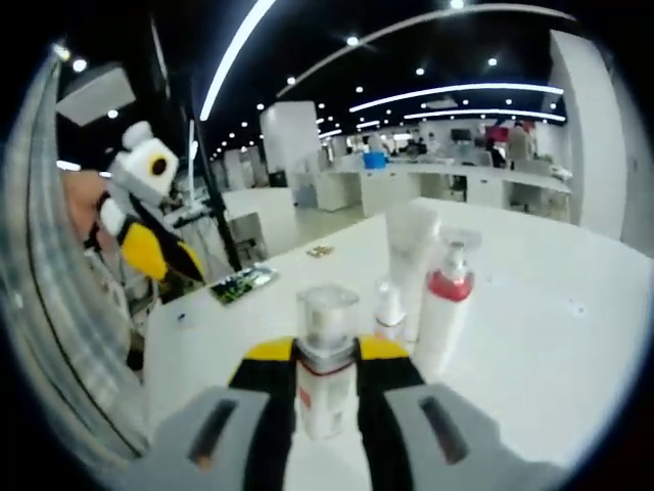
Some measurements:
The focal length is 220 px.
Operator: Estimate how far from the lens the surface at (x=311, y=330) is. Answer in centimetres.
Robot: Looking through the camera, the surface at (x=311, y=330) is about 10 cm away.
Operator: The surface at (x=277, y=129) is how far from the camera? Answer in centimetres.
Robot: The z-distance from the camera to the surface at (x=277, y=129) is 396 cm.
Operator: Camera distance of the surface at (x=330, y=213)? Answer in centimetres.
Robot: The surface at (x=330, y=213) has a depth from the camera of 368 cm.
